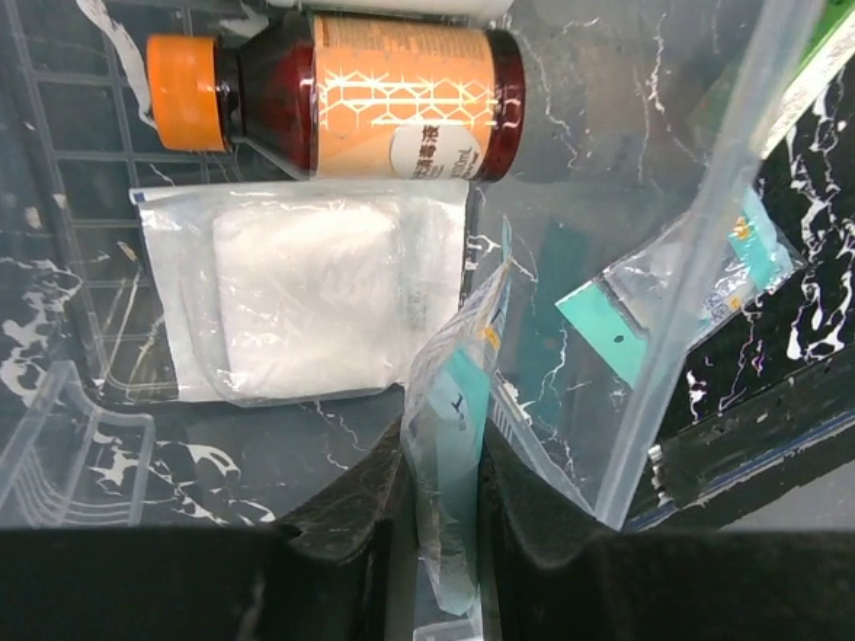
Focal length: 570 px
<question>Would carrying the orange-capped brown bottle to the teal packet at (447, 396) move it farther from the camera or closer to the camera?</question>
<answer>Closer.</answer>
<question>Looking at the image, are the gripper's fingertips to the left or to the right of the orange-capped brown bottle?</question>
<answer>Right.</answer>
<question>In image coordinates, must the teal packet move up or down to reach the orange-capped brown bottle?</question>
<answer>Up.</answer>
